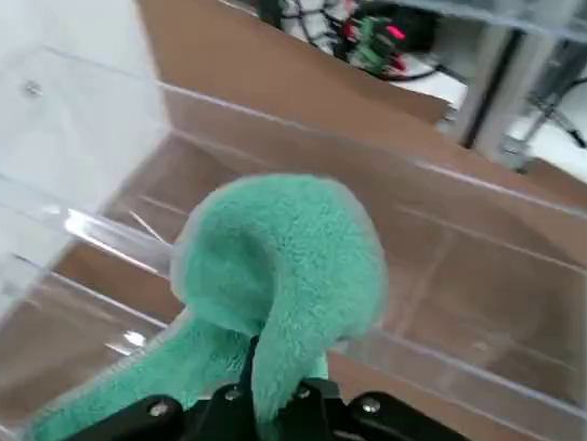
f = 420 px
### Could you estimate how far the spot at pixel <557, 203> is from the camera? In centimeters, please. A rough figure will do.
31

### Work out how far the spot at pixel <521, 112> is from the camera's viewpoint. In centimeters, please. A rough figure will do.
30

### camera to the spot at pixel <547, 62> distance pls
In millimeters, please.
270

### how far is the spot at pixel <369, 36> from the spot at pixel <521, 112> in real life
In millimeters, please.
192

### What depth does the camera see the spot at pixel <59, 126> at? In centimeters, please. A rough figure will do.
25

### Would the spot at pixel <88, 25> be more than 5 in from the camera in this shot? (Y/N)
Y

